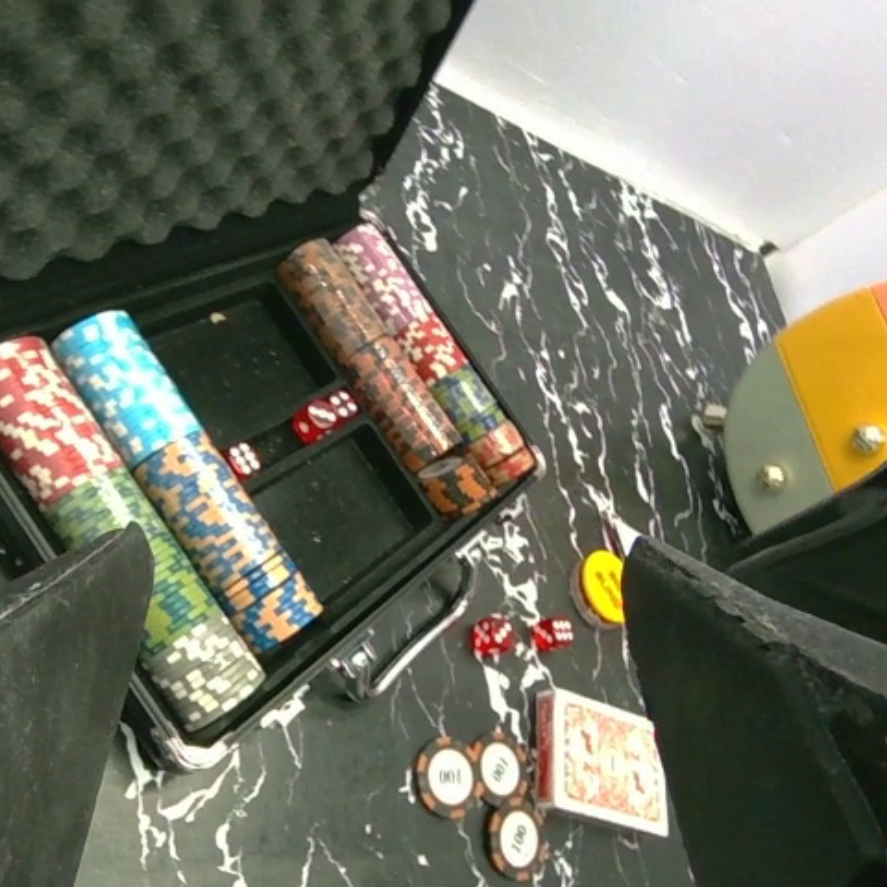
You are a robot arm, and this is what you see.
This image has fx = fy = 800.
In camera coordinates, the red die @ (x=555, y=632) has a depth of 485 mm.
